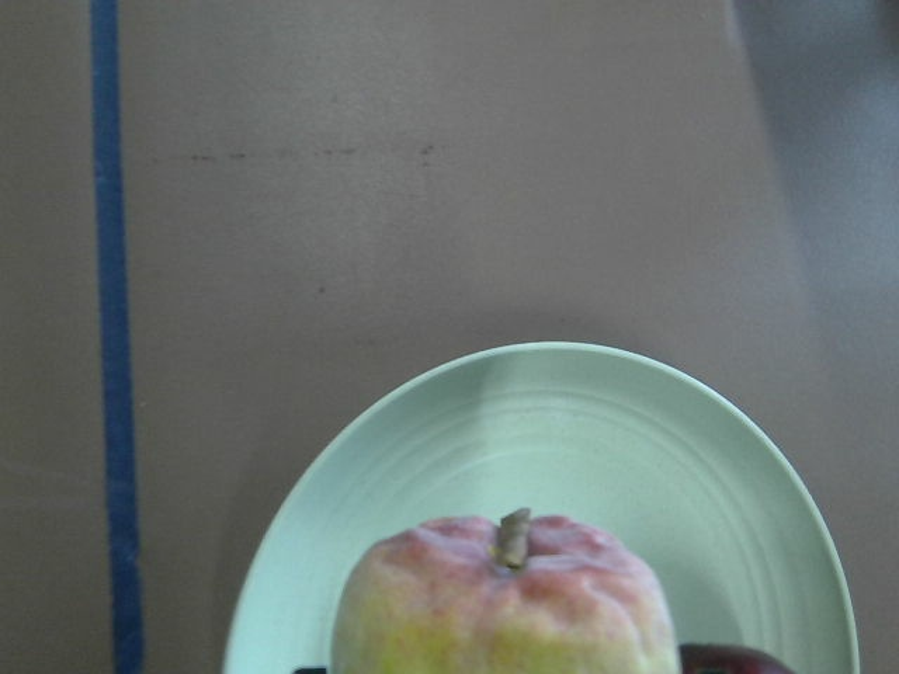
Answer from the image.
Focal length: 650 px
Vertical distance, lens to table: 255 millimeters.
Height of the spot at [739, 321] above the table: 0 millimeters.
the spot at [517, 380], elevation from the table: 20 millimeters.
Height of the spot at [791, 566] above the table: 20 millimeters.
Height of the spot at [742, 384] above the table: 0 millimeters.
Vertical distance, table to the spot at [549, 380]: 19 millimeters.
